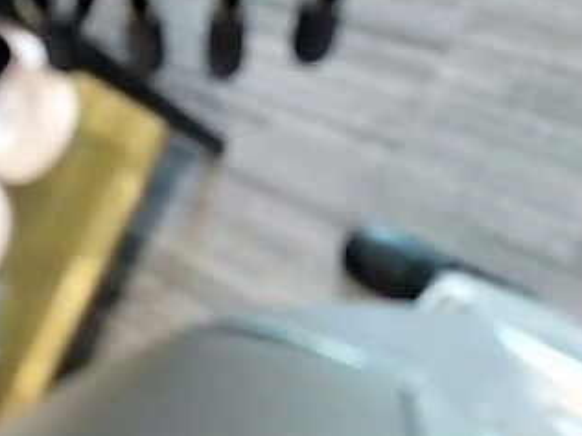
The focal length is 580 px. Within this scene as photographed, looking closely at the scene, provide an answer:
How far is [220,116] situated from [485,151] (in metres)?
0.299

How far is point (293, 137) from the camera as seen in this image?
2.239ft

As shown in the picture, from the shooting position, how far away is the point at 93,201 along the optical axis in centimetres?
61.5

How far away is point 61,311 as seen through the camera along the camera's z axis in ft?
1.976

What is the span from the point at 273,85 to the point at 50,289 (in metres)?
0.351

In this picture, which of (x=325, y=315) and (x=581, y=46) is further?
(x=581, y=46)

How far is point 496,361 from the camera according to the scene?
0.628 ft

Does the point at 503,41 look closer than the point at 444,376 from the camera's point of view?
No

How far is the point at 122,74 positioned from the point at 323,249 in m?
0.303

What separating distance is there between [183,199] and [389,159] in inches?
9.73

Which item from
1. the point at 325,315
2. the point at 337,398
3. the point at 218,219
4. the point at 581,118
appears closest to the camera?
the point at 337,398

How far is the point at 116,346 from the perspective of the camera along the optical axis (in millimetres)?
699

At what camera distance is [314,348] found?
13.4 centimetres

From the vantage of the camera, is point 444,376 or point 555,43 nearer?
point 444,376

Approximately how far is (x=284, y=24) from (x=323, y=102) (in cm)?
11.6

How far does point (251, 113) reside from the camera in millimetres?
700

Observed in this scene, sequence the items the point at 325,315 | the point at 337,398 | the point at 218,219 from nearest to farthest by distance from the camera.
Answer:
the point at 337,398, the point at 325,315, the point at 218,219

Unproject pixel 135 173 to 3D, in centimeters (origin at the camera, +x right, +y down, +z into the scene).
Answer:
(-16.7, -4.7, 60.6)

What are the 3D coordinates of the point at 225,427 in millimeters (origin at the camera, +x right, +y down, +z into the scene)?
(-12, 36, 103)

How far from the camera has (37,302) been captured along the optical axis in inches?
24.10

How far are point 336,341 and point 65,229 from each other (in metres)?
0.543

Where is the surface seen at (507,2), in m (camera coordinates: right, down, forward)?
(0.227, -0.231, 0.645)

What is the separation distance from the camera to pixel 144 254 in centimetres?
70.8
